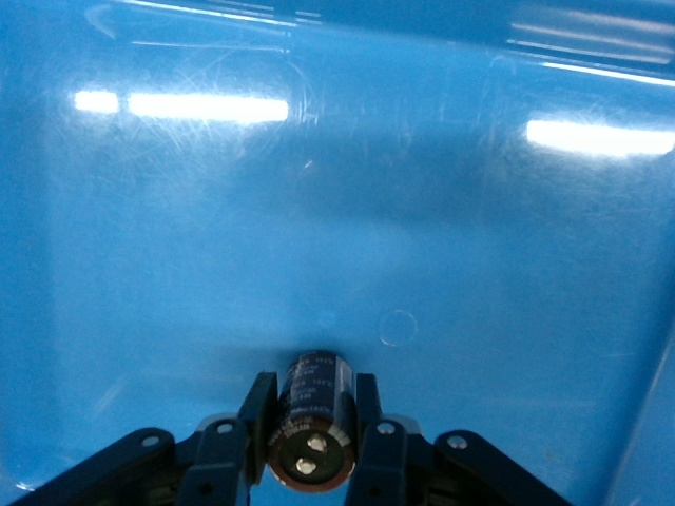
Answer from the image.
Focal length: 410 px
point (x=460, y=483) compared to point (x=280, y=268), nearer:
Point (x=460, y=483).
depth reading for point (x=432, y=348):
17.2 cm.
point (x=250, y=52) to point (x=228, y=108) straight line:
2.1 cm.
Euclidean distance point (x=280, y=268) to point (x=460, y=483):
9.7 cm.
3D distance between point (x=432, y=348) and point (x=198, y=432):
9.7 cm.
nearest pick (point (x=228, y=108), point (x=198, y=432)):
Point (x=198, y=432).
